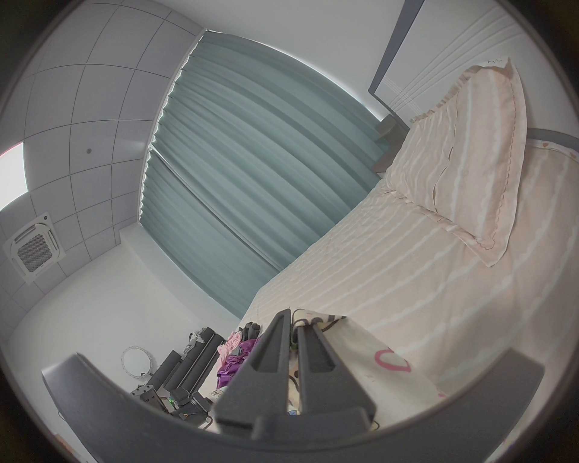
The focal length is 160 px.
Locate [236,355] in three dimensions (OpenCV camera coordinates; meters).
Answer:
(-0.253, 0.593, 0.602)

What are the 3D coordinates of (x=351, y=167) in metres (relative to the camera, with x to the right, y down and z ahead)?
(0.527, -0.546, 1.209)

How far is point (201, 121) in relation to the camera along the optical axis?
4.331 feet

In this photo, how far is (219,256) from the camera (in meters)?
2.02

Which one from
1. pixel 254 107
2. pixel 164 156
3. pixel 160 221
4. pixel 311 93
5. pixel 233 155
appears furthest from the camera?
pixel 160 221

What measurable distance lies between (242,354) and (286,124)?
5.348 feet

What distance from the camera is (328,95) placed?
1016mm

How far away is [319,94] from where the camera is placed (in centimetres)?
102.7

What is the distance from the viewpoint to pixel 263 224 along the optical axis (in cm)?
162.4

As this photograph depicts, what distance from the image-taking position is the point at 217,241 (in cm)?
191.2

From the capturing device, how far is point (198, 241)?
201.7cm

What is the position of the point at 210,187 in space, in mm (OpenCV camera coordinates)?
(-892, -497, 1608)

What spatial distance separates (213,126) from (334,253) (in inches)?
65.27

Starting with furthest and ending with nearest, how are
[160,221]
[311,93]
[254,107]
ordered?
[160,221] > [254,107] > [311,93]

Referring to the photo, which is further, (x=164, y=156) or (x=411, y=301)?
(x=164, y=156)

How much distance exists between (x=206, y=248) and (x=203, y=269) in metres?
0.46

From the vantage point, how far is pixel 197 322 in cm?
221.1

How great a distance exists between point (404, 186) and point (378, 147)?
0.89 m

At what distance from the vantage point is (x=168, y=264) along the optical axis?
2.33 m

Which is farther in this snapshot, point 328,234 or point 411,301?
point 328,234

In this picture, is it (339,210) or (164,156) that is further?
(164,156)

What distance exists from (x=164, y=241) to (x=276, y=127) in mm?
2589

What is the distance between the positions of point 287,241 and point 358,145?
1136 millimetres
